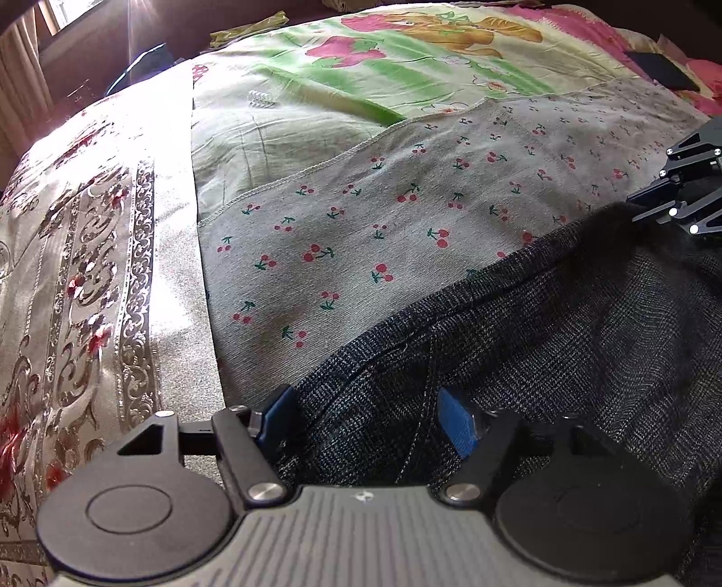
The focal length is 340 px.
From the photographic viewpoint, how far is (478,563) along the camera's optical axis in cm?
4.1

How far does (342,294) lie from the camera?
0.189 meters

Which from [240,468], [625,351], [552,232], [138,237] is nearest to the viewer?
[240,468]

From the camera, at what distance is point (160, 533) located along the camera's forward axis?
1.66 inches

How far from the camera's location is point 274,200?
22.2 cm

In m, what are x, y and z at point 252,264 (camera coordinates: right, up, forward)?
(-0.068, 0.029, 0.195)

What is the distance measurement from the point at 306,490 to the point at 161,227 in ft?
0.799

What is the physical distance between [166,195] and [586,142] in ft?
1.273

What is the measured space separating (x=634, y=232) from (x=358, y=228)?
0.689 ft

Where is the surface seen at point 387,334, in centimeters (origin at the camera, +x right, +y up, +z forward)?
(1.1, -1.1, 16.3)

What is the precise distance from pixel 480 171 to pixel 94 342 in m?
0.302

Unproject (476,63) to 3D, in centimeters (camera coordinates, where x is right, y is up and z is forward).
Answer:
(14.9, 33.0, 33.8)

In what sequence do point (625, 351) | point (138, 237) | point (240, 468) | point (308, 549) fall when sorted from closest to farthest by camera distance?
point (308, 549) → point (240, 468) → point (625, 351) → point (138, 237)

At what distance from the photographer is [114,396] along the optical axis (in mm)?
156

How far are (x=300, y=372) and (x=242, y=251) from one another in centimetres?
8.8

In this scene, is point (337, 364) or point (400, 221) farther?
point (400, 221)

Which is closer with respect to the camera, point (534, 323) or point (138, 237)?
point (534, 323)

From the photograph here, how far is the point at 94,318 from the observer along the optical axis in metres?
0.191

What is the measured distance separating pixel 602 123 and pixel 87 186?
0.614 meters

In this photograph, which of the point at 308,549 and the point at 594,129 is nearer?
the point at 308,549

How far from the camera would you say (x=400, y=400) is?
144 millimetres

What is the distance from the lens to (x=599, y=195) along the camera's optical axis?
0.702 ft

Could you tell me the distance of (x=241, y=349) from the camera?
171 millimetres
